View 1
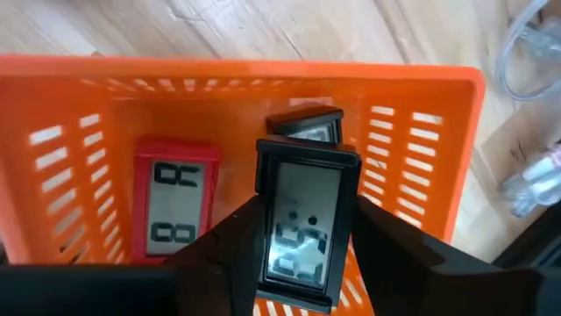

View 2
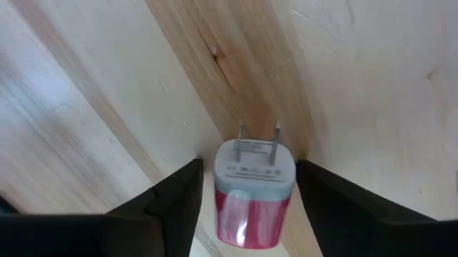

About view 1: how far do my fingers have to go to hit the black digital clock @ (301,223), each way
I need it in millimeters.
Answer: 3 mm left, 1 mm down and 9 mm back.
